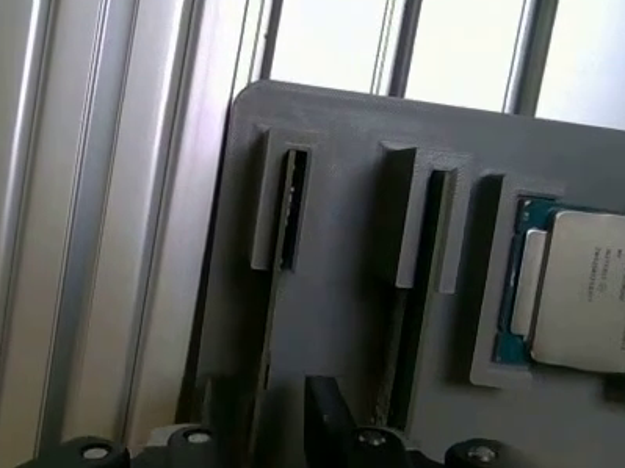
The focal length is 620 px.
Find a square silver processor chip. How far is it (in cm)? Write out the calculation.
Location: (606, 304)
Edge pixels: (594, 370), (622, 216)
Span in pixels = sqrt((622 - 594)^2 + (370 - 216)^2) = 157 px
Physical span ≈ 4.2 cm
Depth = focal length * physical span / span in pixels = 620 * 4.2 / 157 = 16.6 cm
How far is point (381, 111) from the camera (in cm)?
17.4
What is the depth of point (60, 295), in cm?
18.1
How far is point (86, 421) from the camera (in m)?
0.18
